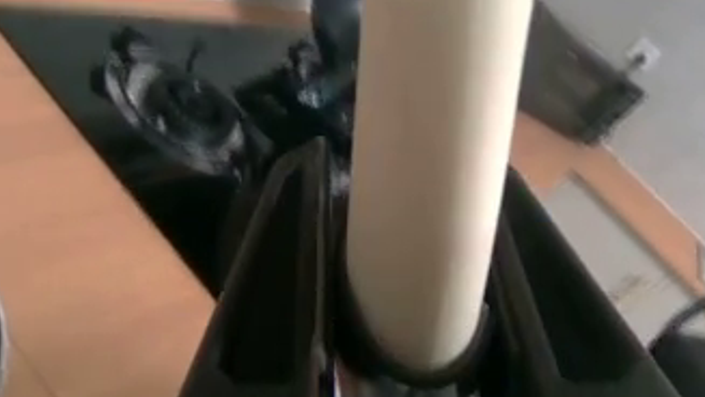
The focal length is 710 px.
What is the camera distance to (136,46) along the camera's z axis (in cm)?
74.8

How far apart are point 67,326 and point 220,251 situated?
18.8cm

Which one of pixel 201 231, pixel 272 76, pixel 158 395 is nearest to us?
pixel 158 395

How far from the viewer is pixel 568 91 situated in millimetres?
1697

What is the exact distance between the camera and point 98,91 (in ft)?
2.274

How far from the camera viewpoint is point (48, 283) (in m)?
0.487

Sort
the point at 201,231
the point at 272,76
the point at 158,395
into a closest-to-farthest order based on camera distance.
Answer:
1. the point at 158,395
2. the point at 201,231
3. the point at 272,76

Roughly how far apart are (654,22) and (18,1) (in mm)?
1550

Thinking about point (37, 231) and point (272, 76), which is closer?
point (37, 231)

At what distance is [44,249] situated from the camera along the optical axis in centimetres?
50.8

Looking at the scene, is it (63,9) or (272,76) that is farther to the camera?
(272,76)

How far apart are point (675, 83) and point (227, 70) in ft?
4.272

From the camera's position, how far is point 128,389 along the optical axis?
1.541 feet

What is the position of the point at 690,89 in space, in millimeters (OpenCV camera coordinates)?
(851, -274, 1755)

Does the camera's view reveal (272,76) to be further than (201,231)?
Yes

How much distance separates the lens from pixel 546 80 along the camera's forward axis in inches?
66.46

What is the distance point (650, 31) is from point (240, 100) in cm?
131.9

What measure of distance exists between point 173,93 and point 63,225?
25.6cm

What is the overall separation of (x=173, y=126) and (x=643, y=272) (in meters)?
1.203

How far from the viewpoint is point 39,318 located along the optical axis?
46.3 centimetres

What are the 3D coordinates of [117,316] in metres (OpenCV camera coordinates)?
(-0.174, 0.087, 0.509)

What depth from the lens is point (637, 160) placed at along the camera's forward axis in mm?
1835

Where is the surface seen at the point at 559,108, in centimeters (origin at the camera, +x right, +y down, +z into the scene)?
(50.9, -22.0, 172.4)
